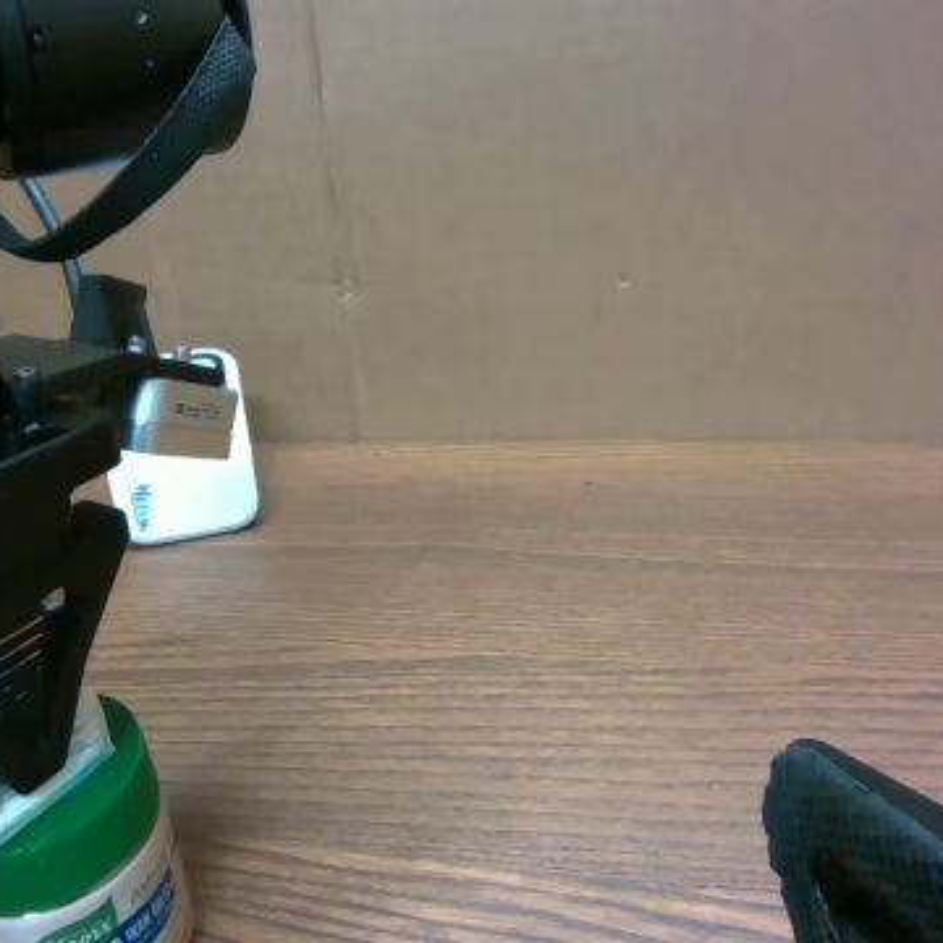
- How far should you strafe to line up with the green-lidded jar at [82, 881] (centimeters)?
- 7.6 cm left
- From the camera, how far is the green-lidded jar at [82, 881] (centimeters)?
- About 22.8 cm
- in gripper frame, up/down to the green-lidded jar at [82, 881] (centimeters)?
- 12.5 cm down
